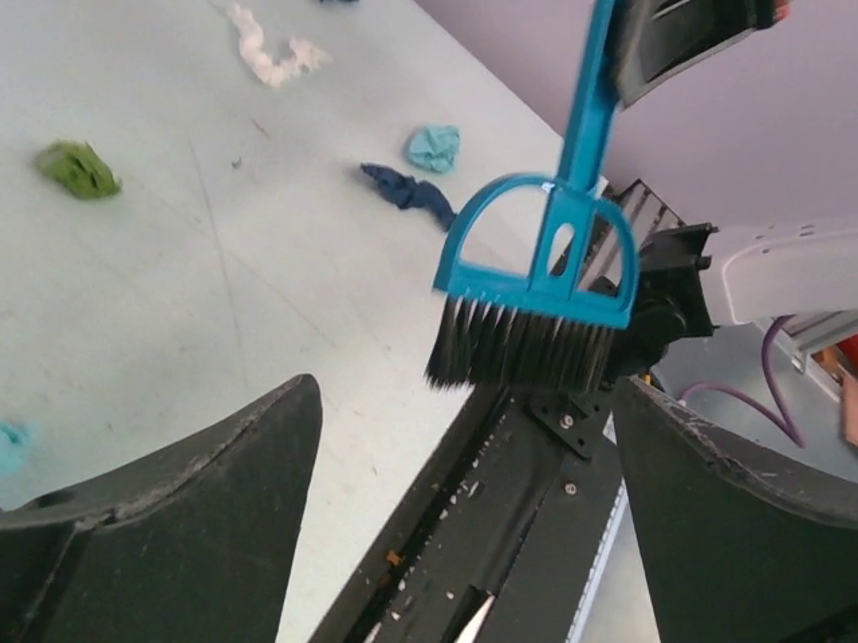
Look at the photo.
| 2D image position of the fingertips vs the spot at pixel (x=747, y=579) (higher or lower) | higher |
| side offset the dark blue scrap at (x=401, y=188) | 5.6 cm to the left |
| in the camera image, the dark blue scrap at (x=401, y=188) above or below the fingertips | above |
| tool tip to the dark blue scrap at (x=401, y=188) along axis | 32.7 cm |
